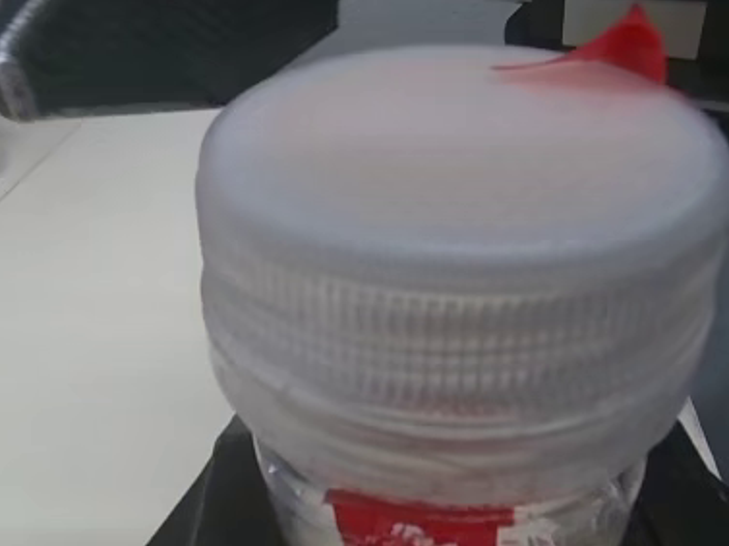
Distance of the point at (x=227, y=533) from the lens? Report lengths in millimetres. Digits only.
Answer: 60
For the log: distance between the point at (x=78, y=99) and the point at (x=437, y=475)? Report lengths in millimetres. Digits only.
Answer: 41
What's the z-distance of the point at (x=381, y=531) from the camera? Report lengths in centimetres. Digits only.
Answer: 5.4
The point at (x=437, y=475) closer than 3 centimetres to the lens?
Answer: No
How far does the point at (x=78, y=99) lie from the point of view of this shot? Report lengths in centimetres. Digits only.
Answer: 6.2
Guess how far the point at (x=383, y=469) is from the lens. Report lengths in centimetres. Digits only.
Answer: 5.1
